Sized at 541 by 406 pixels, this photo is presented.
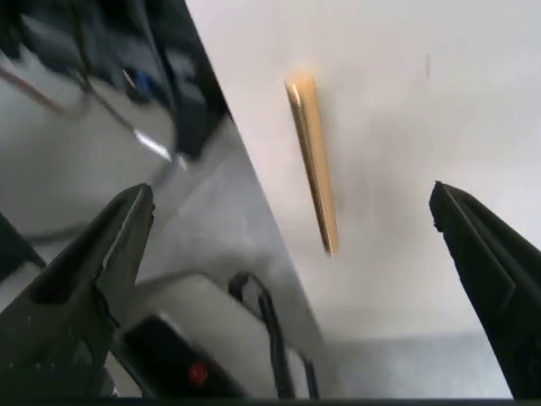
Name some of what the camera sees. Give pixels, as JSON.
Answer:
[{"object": "gold handle", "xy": [310, 164]}]

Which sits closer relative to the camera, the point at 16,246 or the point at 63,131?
the point at 16,246

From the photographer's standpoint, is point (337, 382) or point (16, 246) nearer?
point (16, 246)

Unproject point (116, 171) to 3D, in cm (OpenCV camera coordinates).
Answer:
(-35.3, -7.2, 84.3)

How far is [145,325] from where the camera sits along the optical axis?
0.727 m

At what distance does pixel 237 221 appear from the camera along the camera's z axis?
950mm

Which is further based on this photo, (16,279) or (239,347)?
(239,347)

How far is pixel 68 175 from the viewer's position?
77.0 cm

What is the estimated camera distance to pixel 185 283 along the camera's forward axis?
78.7 centimetres

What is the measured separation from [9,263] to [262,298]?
468mm

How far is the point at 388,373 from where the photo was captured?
2.225 feet

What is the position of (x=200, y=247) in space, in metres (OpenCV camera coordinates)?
(-0.181, 0.114, 0.948)

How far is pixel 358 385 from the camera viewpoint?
0.682m

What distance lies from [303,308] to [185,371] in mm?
267

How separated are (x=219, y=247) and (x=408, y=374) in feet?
1.653

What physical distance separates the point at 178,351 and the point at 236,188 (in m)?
0.442

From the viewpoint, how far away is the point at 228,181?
3.326ft

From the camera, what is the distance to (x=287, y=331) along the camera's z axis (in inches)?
30.55
